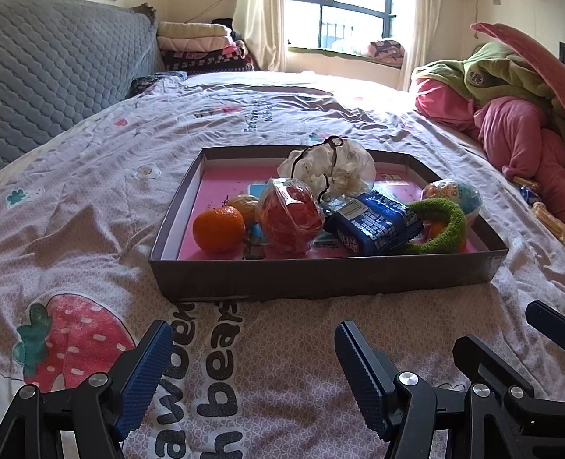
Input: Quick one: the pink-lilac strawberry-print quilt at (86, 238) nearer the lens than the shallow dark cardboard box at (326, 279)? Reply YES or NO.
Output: NO.
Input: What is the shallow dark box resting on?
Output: A printed bed cover
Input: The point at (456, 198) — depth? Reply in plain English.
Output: Maybe 0.220m.
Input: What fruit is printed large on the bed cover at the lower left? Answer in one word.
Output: Strawberry
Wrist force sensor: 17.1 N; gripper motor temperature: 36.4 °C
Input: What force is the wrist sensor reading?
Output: The wrist force sensor reads 17.1 N.
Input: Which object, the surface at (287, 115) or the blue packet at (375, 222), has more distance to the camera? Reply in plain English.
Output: The surface at (287, 115) is further away.
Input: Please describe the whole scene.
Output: A shallow dark box with a pink inside sits on a bed with a printed cover, holding a mix of small items such as an orange round object, a blue packet and a curved green fuzzy thing. Black gripper fingers reach in from the bottom of the view. Behind the box are folded bedding, a bright window with pale curtains and a grey quilted surface on the left.
